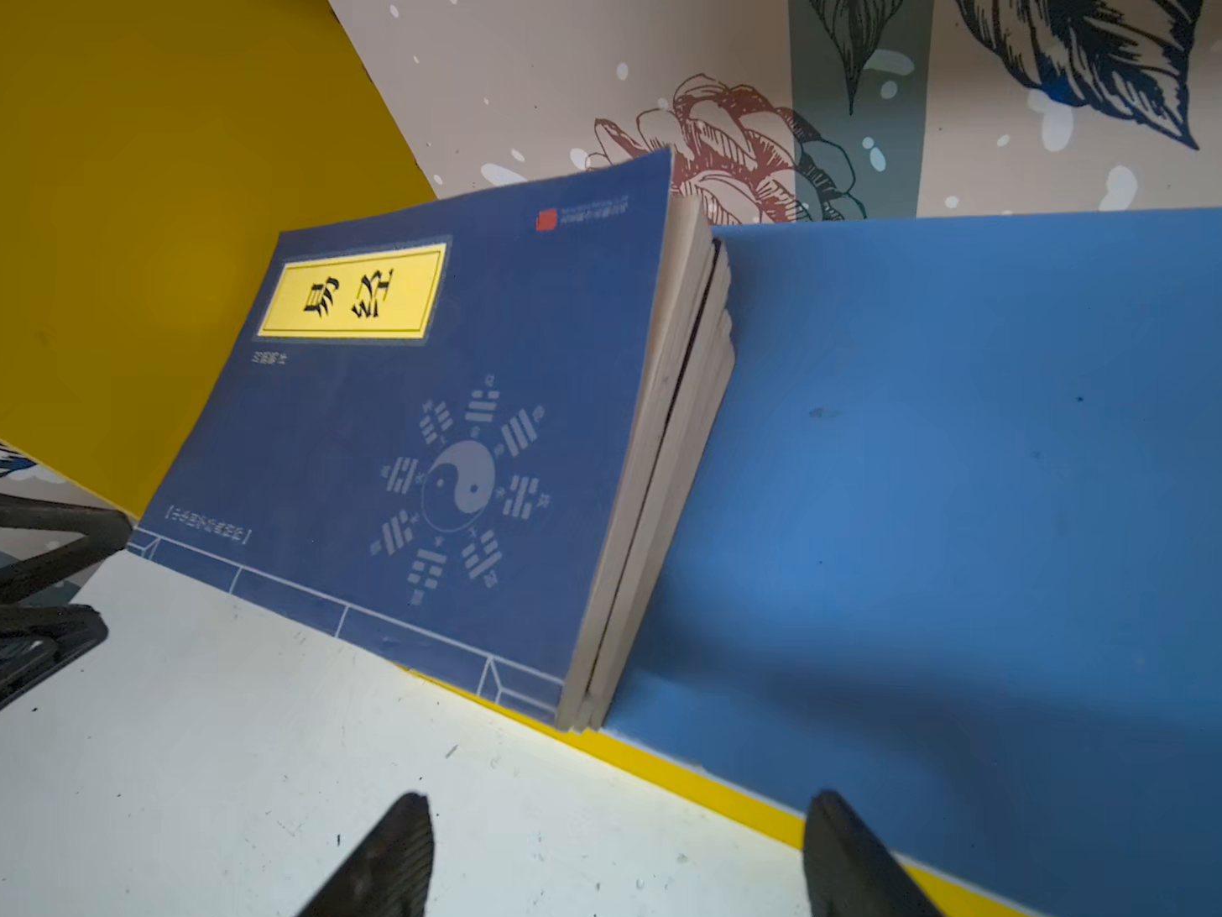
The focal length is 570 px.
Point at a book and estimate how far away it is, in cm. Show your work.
Position in the image: (428, 480)
Endpoints: (361, 646), (552, 179)
Span in pixels = √((552 - 361)² + (646 - 179)²) = 505 px
Actual span ≈ 13.1 cm
Distance = focal length · actual span / span in pixels = 570 · 13.1 / 505 = 14.8 cm
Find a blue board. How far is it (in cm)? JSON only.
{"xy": [1043, 589], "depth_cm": 13.6}
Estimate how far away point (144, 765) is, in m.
0.379
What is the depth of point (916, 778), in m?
0.125
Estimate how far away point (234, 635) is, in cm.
41.7
